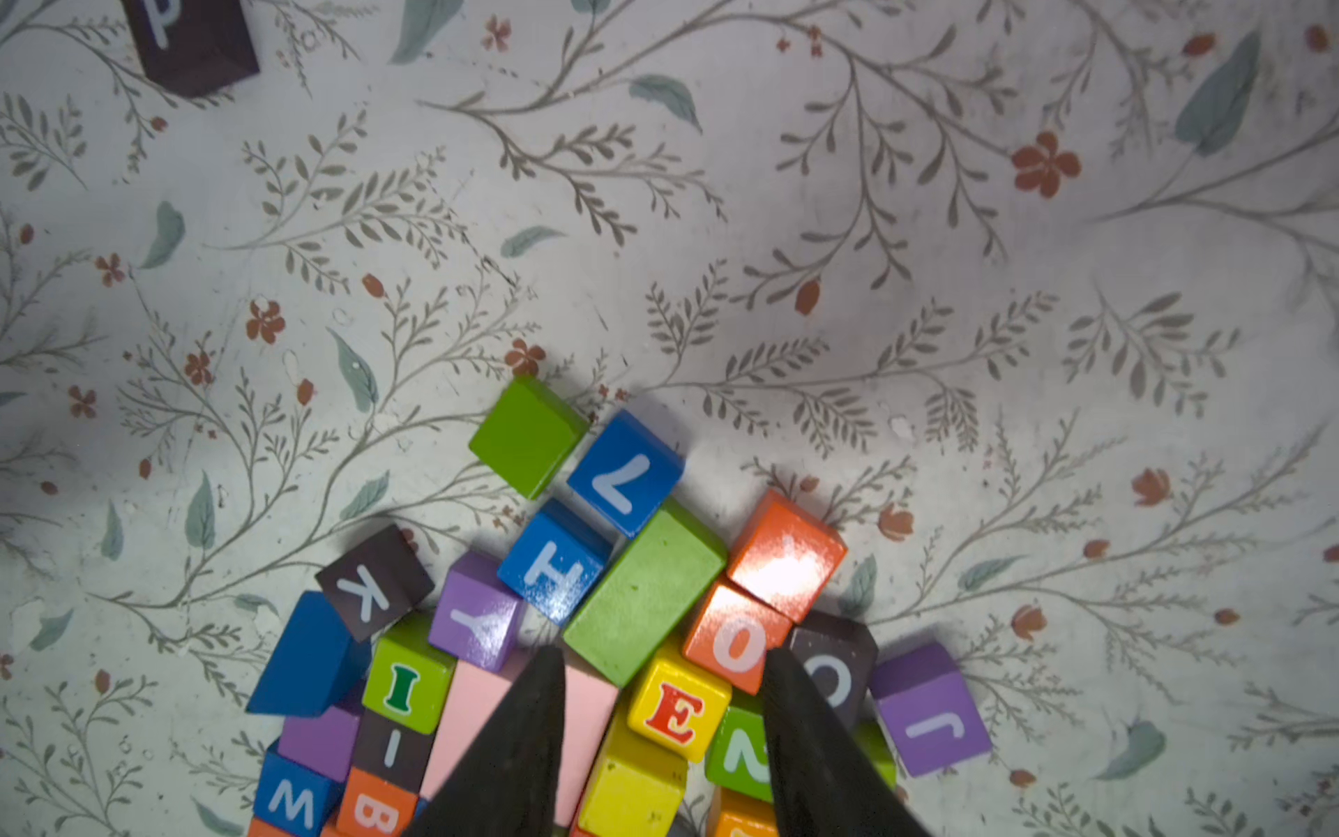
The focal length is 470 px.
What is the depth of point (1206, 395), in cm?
15.0
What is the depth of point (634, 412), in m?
0.171
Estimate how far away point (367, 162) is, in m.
0.170
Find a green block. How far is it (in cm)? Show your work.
Pixel: (527, 437)
Opposite edges: (499, 475), (557, 396)
Size in the image = √((557 − 499)² + (475 − 396)²) = 98 px
Physical size ≈ 3.3 cm
Depth = focal length × physical size / size in the image = 470 × 3.3 / 98 = 15.8 cm
